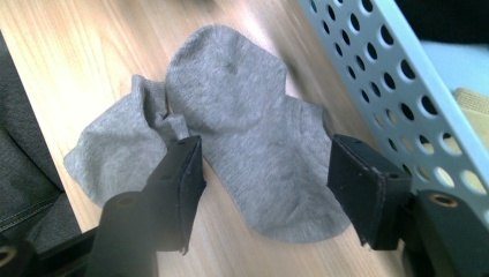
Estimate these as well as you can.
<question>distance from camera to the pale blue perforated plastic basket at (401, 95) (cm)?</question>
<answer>Around 10.1 cm.</answer>
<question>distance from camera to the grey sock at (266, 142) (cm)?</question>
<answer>Around 15.4 cm.</answer>
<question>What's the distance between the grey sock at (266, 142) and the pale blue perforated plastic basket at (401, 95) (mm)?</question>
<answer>Around 76 mm.</answer>
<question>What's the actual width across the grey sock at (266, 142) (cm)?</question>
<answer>Around 7.5 cm.</answer>
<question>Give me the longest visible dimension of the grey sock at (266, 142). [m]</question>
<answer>Around 0.145 m.</answer>
